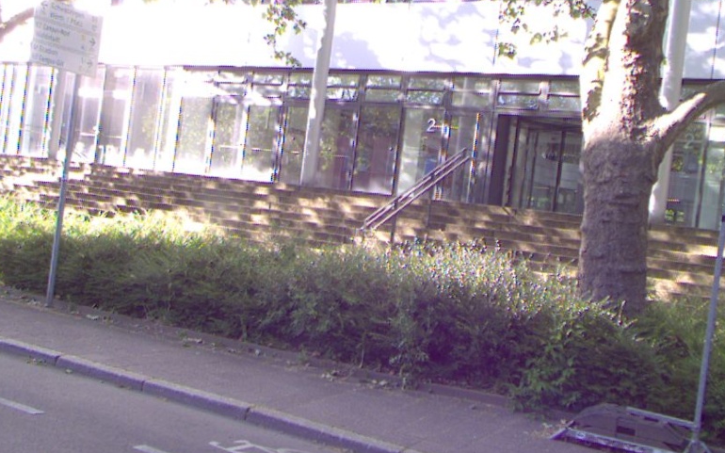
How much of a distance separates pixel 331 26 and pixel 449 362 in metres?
12.7

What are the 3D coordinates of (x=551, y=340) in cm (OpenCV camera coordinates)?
(167, 97, 832)

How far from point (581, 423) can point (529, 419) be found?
760 mm

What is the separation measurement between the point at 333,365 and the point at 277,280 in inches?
50.5

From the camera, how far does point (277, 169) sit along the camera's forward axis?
84.9 ft

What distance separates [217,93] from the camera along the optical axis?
26898 millimetres

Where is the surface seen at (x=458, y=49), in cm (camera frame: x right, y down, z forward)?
(235, -420, 2304)

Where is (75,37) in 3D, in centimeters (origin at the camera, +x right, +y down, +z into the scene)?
(-345, -218, 1104)

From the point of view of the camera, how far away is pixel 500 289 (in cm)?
930

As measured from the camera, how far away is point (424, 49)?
23.5 metres

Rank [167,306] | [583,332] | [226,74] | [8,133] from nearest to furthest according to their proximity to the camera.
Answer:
1. [583,332]
2. [167,306]
3. [226,74]
4. [8,133]

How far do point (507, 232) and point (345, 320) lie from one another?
819 centimetres

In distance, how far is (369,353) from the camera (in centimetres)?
925

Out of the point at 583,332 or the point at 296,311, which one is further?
the point at 296,311

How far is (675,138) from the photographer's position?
28.7 feet

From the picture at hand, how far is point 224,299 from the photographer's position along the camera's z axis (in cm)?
1024

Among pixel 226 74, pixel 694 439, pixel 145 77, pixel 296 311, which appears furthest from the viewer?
pixel 145 77

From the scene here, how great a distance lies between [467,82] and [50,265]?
1716 centimetres

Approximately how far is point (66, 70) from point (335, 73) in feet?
47.6

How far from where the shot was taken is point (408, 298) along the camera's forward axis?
28.4ft

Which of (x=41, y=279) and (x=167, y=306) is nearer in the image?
(x=167, y=306)

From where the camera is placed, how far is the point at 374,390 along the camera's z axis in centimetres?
870

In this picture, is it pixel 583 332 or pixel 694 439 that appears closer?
pixel 694 439
